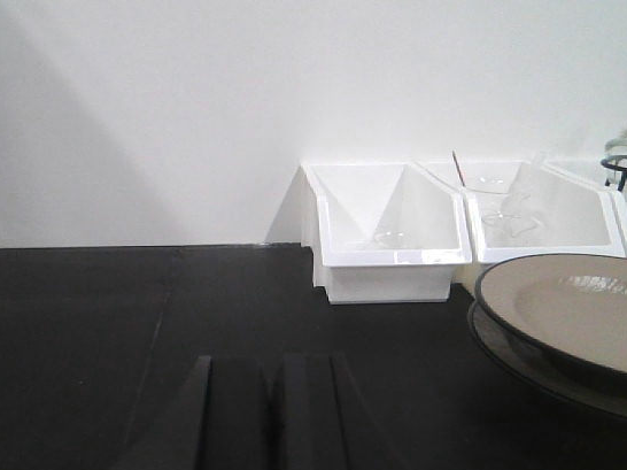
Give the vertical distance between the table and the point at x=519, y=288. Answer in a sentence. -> It's 6.4cm up.
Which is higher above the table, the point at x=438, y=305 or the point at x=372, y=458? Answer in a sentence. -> It's the point at x=372, y=458.
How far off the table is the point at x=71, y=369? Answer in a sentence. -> It's 0.0cm up.
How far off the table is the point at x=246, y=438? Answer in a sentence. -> It's 21.2cm up.
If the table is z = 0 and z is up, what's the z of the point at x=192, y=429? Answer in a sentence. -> It's 21.4cm up.
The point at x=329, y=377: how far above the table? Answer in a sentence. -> Its height is 21.2cm.
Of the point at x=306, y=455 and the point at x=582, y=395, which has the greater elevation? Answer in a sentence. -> The point at x=306, y=455 is higher.
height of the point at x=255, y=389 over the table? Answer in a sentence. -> Its height is 21.2cm.
